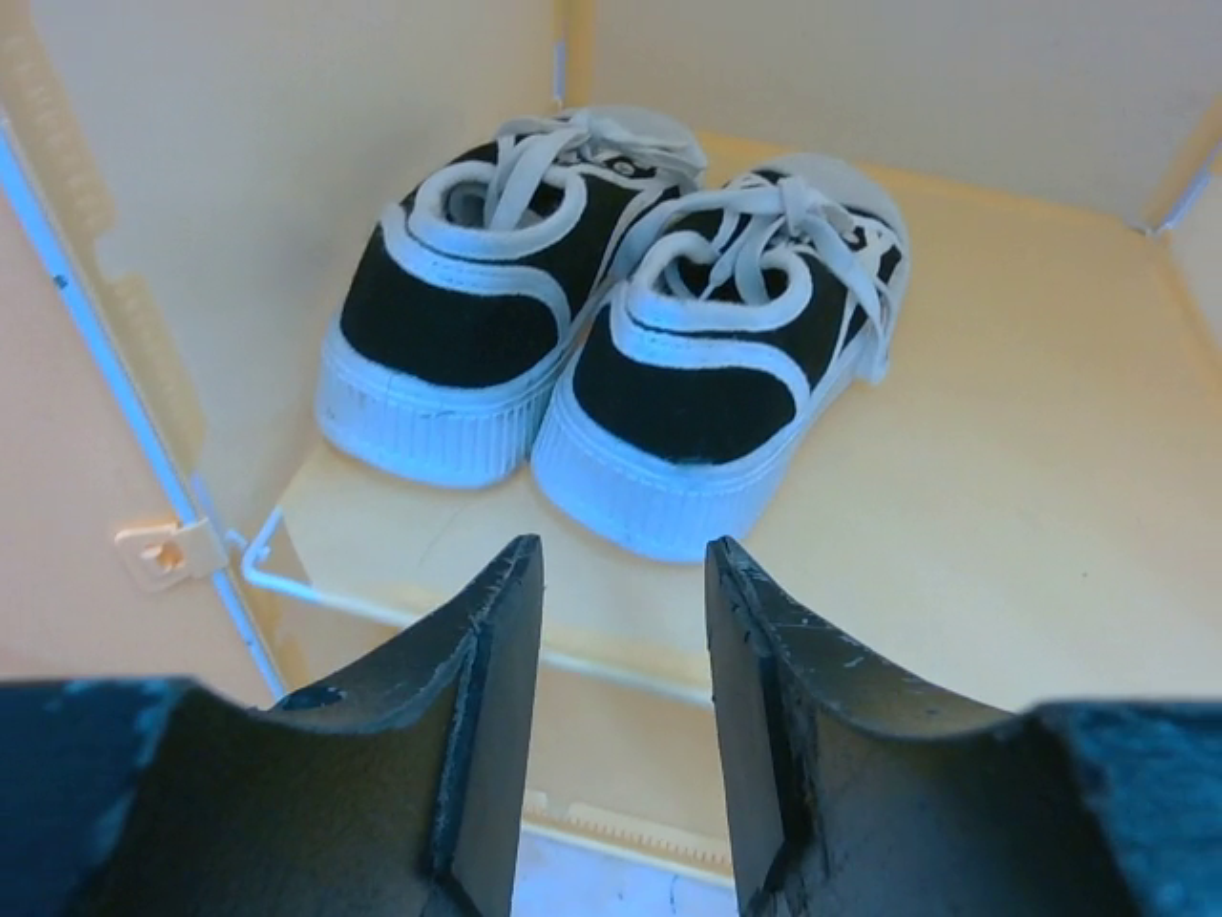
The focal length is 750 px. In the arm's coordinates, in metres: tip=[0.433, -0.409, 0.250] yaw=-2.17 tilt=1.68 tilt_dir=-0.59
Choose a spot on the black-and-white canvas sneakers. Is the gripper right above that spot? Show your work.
Black-and-white canvas sneakers: at (631, 342)
Spot straight below the gripper: (573, 899)
Gap right in the picture: about 0.001 m
Gap up in the picture: about 0.070 m
Picture right, in the arm's axes = (cos(yaw), sin(yaw)) = (cos(-2.17), sin(-2.17)) = (-0.564, -0.826)
Picture up, in the arm's axes = (-sin(yaw), cos(yaw)) = (0.826, -0.564)
Move = gap right * picture right + gap up * picture up = 0.001 * (-0.564, -0.826) + 0.070 * (0.826, -0.564) = (0.057, -0.040) m
Goal = tip + move = (0.433, -0.409) + (0.057, -0.040) = (0.490, -0.449) m
Distance to move = sqrt(0.057^2 + (-0.040)^2) = 0.070 m
Lined up (within 0.02 m)? 0.070 >= 0.02, so no
